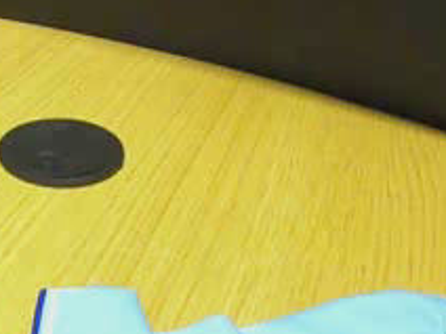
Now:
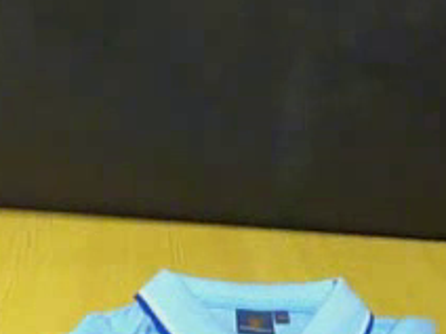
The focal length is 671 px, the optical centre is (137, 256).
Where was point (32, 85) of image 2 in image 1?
out of view
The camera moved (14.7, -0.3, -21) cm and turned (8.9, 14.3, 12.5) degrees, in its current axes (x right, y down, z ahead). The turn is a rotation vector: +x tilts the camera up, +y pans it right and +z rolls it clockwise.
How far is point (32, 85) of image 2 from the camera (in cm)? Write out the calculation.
Same point in image 1: out of view, so can't triangulate
Depth by eye ≈ 49.7 cm
